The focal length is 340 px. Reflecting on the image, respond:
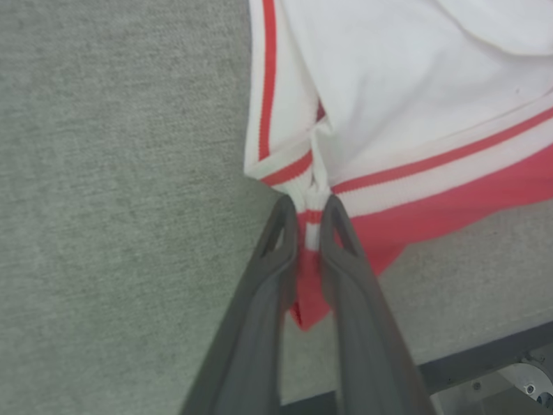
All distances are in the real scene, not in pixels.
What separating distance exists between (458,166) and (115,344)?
130 millimetres

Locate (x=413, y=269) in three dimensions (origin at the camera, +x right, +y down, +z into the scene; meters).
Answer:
(0.052, 0.024, 0.127)

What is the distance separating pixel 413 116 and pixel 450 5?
0.04m

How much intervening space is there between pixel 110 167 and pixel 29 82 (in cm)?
3.4

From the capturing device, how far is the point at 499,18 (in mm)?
102

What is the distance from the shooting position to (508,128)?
11.0 cm

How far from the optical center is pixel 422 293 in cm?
13.1

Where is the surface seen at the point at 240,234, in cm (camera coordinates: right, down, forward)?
(-1.2, 0.9, 11.9)

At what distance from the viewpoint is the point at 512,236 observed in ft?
0.42

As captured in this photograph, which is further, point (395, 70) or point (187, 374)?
point (187, 374)

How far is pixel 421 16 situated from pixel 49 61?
0.383 feet

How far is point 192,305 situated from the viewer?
0.405ft

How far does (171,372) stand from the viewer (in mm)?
129

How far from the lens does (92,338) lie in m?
0.12

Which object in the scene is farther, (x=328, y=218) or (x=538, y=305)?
(x=538, y=305)

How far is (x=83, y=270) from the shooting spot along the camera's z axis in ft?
0.39

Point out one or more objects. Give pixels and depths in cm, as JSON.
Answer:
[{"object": "garment", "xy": [436, 79], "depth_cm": 10.3}]

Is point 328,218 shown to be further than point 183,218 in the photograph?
No
